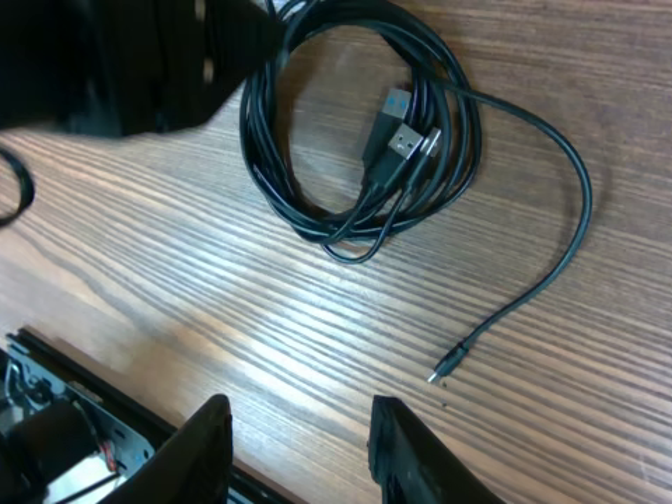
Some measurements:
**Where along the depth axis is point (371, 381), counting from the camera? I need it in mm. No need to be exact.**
282

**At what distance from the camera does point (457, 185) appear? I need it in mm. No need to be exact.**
219

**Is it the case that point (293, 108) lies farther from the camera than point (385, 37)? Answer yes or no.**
Yes

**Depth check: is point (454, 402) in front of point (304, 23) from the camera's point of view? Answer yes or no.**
No

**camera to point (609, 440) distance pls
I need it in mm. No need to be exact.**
226

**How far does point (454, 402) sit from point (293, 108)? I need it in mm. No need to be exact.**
188

